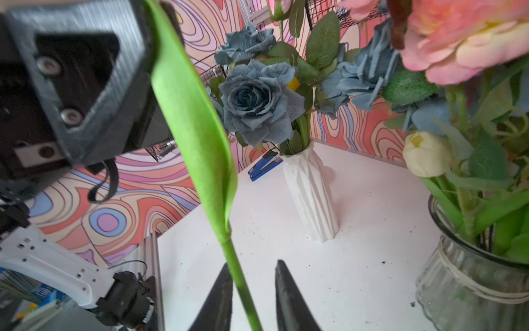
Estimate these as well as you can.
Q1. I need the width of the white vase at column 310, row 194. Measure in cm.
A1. 7.7cm

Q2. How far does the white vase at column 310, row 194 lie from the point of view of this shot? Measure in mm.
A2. 366mm

